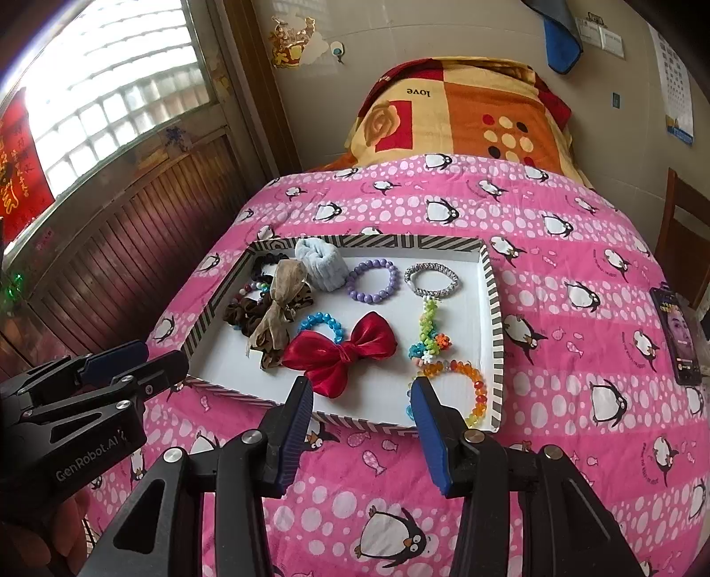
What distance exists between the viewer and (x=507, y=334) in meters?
0.25

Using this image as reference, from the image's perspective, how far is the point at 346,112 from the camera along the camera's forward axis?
0.65 m

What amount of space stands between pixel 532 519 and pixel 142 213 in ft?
2.14

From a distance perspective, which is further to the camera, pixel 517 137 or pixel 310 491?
pixel 517 137

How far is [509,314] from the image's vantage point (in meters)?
0.27

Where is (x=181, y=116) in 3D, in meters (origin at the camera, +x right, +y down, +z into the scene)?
(-0.402, -0.454, 0.401)

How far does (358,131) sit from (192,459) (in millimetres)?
707

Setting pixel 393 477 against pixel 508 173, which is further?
pixel 508 173

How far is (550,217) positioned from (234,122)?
77.7 cm

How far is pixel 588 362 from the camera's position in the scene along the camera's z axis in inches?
8.12

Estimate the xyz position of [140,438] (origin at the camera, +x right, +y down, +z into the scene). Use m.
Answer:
(-0.085, 0.049, 0.074)

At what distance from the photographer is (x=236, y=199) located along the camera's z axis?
0.66 metres

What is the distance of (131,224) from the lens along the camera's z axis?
1.243 ft

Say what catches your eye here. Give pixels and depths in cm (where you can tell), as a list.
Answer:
- pale blue fuzzy band (322,262)
- tan ribbon bow (278,306): 28.9 cm
- red bow (342,351): 24.9 cm
- phone (679,337)

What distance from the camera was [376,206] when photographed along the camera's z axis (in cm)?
42.7

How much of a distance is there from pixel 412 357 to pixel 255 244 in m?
0.29

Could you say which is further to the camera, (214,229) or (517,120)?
(214,229)

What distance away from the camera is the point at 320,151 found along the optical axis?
0.78 metres
